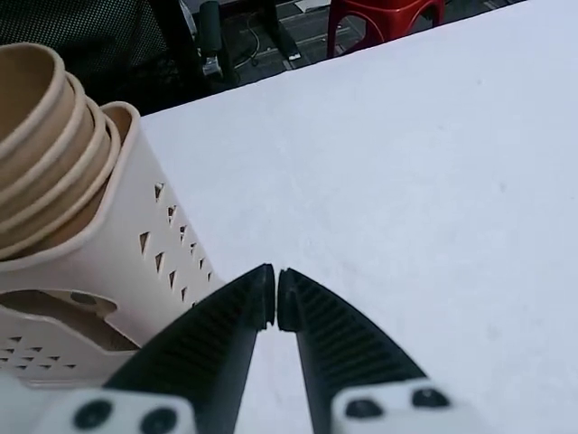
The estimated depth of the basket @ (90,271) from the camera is 6 inches.
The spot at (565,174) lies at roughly 12 inches from the camera.
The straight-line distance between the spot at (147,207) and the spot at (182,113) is 11 inches.
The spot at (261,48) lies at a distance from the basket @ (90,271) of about 62 inches.
